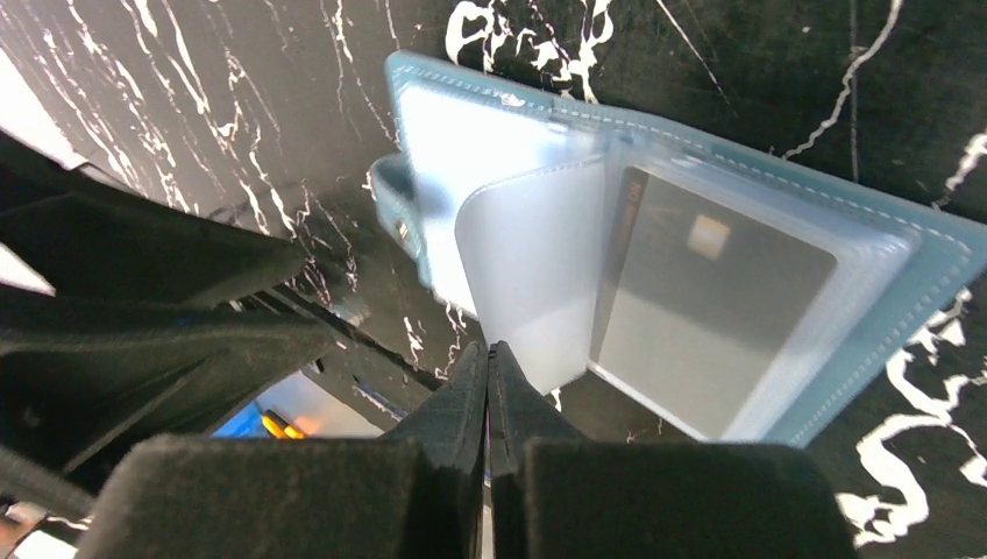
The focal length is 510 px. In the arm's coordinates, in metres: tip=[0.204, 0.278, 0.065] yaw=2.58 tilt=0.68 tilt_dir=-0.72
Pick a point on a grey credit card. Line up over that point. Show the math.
Grey credit card: pixel (714, 280)
Spot straight below the gripper: (511, 325)
Offset right in the picture ≈ 0.046 m
Offset up in the picture ≈ 0.027 m
Picture right, in the arm's axes = (cos(yaw), sin(yaw)) = (cos(2.58), sin(2.58)) = (-0.846, 0.533)
Picture up, in the arm's axes = (-sin(yaw), cos(yaw)) = (-0.533, -0.846)
Move = offset right × picture right + offset up × picture up = 0.046 × (-0.846, 0.533) + 0.027 × (-0.533, -0.846) = (-0.053, 0.002) m
New position = tip + move = (0.204, 0.278) + (-0.053, 0.002) = (0.151, 0.280) m
Distance to move = √((-0.053)² + 0.002²) = 0.053 m
Lined up before moving (within 0.02 m)? 0.053 ≥ 0.02, so no
